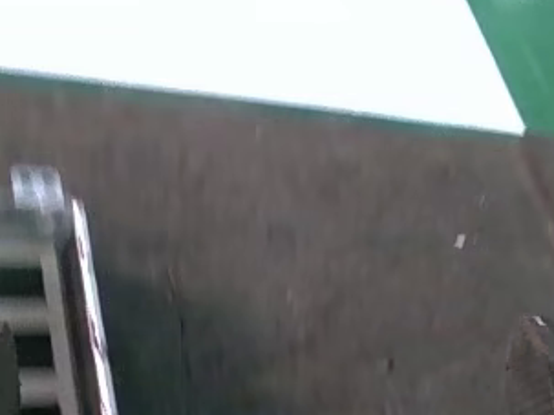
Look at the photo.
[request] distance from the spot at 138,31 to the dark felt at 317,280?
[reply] ~22.6 cm
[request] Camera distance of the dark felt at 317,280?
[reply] ~26.4 cm
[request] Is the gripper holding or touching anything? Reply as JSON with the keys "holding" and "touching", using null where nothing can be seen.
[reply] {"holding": null, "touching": null}
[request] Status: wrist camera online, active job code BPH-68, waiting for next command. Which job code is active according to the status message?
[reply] BPH-68
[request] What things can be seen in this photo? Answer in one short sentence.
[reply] There is a bright white panel, some green areas, a dark brownish-grey surface, a slatted object with a shiny edge, and a small pale scrap.
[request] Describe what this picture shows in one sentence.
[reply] It is a blurry view of a dark brownish-grey surface with a bright white, straight-edged panel across the top, green at the upper right, and a slatted object with a shiny edge at the lower left.
